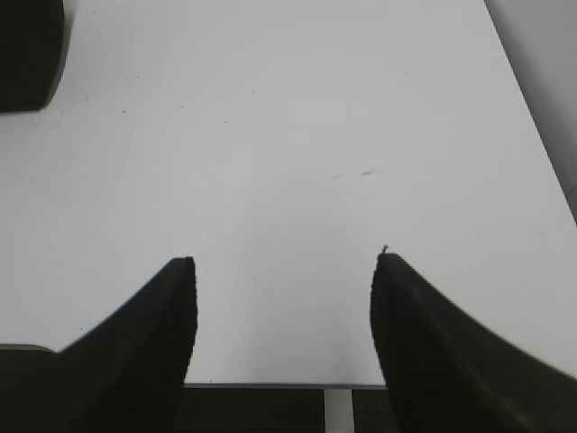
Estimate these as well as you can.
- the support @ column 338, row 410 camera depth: 31.0 cm.
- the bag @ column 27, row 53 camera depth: 39.1 cm.
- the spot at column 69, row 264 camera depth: 33.6 cm.
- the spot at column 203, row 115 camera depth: 41.9 cm.
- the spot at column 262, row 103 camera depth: 43.2 cm.
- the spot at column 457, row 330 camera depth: 8.2 cm.
